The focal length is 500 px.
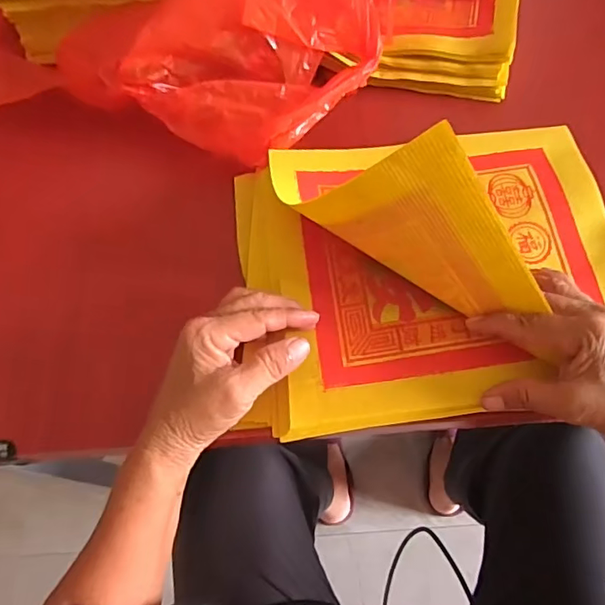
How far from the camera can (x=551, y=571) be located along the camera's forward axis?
0.381m

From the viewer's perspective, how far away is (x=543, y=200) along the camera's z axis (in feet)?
1.239

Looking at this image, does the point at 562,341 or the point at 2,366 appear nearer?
the point at 562,341

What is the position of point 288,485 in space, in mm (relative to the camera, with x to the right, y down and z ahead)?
(-12, 179, 482)

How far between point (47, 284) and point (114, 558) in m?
0.237

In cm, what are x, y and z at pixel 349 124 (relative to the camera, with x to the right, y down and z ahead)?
(5.0, -17.6, 50.0)

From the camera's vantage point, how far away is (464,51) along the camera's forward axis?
0.454 meters

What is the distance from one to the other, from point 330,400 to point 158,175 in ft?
0.930

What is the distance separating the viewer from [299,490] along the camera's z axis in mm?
505

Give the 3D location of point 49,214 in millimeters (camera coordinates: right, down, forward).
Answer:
(-217, -76, 470)

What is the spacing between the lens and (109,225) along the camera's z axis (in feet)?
1.532

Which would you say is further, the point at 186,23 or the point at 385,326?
the point at 186,23

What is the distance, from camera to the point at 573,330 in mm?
278

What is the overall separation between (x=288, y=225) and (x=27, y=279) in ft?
0.721

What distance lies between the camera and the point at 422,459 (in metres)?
0.823

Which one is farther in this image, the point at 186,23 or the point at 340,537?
the point at 340,537

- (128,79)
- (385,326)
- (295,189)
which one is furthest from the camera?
(128,79)

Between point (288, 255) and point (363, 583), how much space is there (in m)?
0.630

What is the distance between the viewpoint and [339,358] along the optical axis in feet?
1.139

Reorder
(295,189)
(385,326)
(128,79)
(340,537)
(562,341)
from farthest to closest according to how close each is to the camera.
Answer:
(340,537), (128,79), (295,189), (385,326), (562,341)

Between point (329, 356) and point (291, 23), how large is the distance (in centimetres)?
26.9

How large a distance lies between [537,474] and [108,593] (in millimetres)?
344

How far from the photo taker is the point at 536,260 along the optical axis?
0.361m
